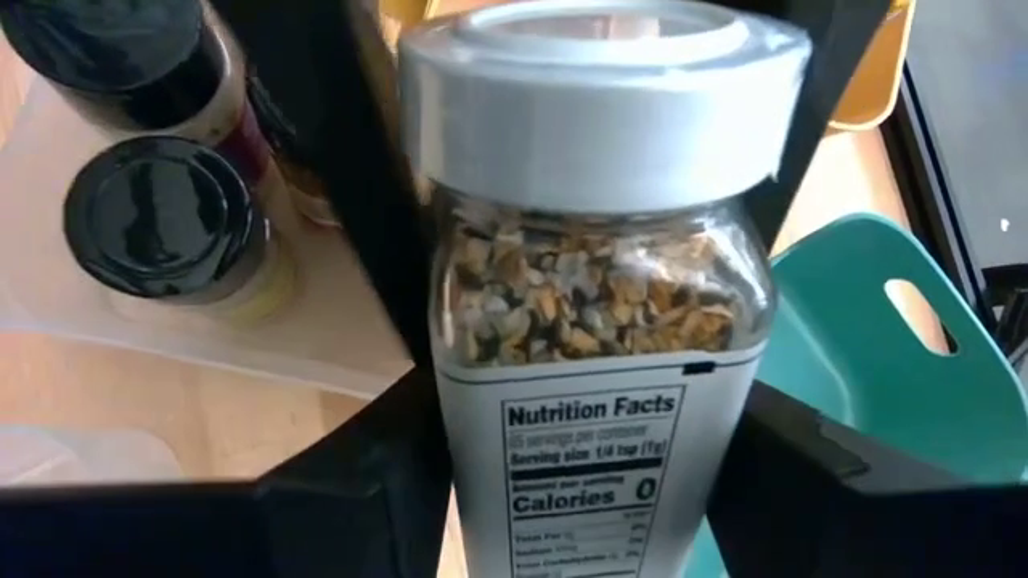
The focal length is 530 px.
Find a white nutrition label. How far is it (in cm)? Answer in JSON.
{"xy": [587, 466], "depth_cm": 7.2}
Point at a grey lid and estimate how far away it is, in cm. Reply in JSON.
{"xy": [603, 73], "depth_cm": 5.1}
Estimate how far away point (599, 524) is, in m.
0.079
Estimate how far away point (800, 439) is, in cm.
6.8
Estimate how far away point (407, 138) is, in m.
0.064
